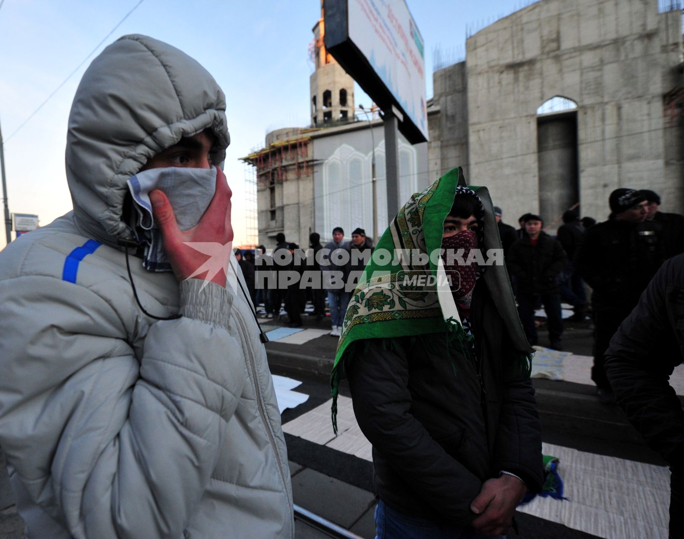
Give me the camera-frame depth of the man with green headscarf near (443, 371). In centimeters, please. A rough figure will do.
approx. 97 centimeters
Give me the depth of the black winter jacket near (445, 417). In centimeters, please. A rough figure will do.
approx. 96 centimeters
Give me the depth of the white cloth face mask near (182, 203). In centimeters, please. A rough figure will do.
approx. 70 centimeters
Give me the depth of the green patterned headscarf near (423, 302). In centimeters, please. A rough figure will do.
approx. 98 centimeters
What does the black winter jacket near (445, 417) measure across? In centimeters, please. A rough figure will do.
approx. 52 centimeters
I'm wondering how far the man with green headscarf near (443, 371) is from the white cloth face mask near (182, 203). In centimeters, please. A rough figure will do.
approx. 63 centimeters
